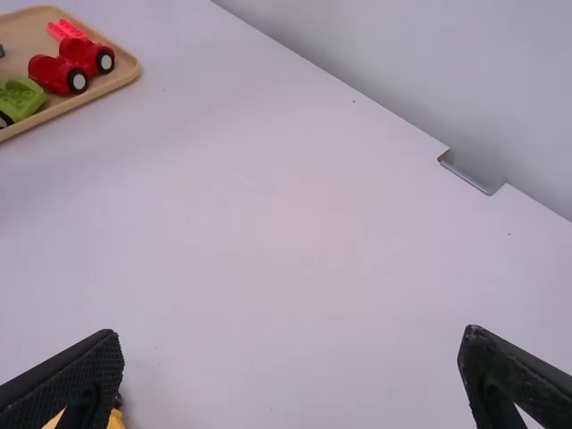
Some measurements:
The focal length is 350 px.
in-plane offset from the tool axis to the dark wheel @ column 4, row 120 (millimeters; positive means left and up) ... [298, 7]
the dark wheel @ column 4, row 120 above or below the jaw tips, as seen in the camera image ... above
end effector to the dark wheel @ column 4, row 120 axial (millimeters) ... 301
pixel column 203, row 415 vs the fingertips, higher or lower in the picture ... lower
